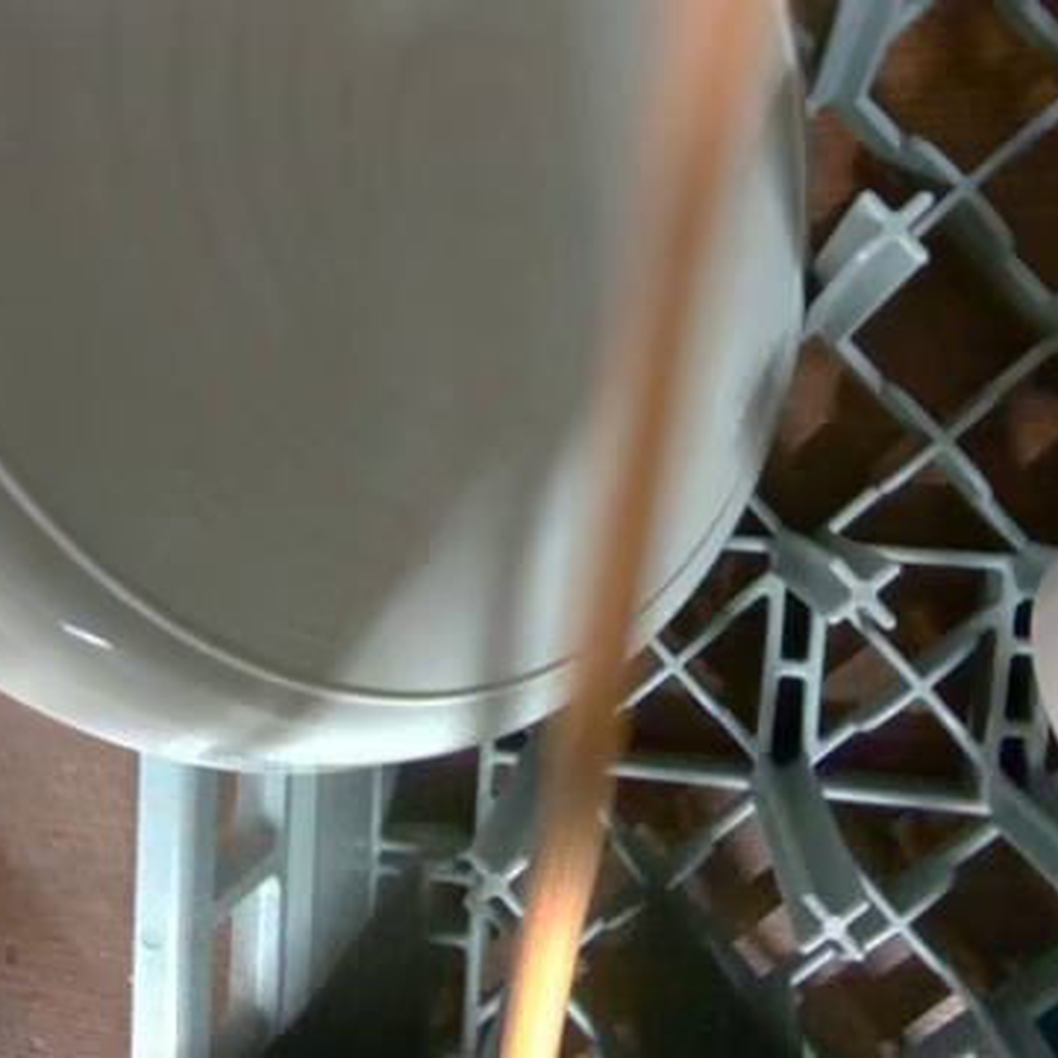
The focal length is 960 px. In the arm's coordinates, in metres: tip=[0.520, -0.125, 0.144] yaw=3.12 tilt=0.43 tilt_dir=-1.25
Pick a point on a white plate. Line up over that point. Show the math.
White plate: at (127, 274)
Where the gripper would land: (605, 654)
Error right in the picture ≈ -0.045 m
Error up in the picture ≈ 0.063 m
Picture right, in the arm's axes = (cos(yaw), sin(yaw)) = (cos(3.12), sin(3.12)) = (-1.000, 0.022)
Picture up, in the arm's axes = (-sin(yaw), cos(yaw)) = (-0.022, -1.000)
Move = error right * picture right + error up * picture up = -0.045 * (-1.000, 0.022) + 0.063 * (-0.022, -1.000) = (0.044, -0.064) m
Goal = tip + move = (0.520, -0.125) + (0.044, -0.064) = (0.564, -0.189) m
Distance to move = sqrt(0.044^2 + (-0.064)^2) = 0.078 m
Lined up to begin with (within 0.02 m)? 0.078 >= 0.02, so no
